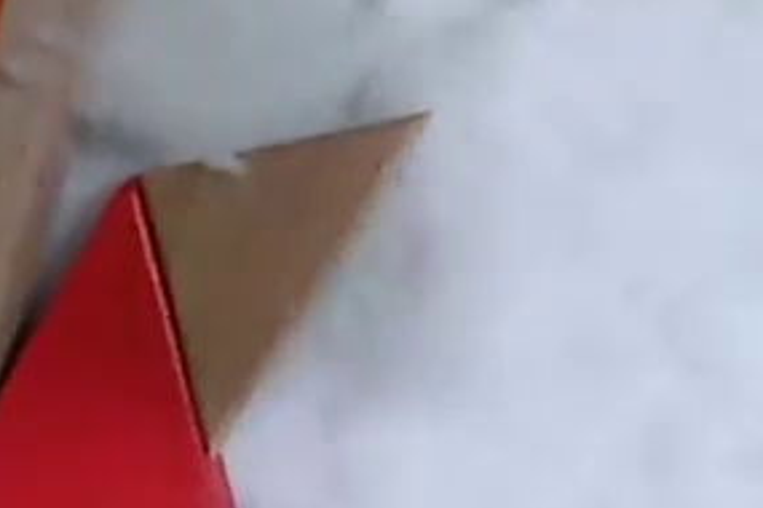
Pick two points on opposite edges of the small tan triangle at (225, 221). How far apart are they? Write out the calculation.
Actual size: about 2.3 cm
Edge pixels: (151, 174), (320, 282)
Apparent size = sqrt((320 - 151)^2 + (282 - 174)^2) = 201 px
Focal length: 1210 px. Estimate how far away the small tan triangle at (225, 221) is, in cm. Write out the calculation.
Depth = focal length * actual size / apparent size = 1210 * 2.3 / 201 = 13.8 cm
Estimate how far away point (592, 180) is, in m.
0.147
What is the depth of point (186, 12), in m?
0.142
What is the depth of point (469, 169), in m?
0.147
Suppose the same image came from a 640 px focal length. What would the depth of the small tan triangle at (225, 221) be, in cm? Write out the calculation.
Depth = focal length * actual size / apparent size = 640 * 2.3 / 201 = 7.3 cm
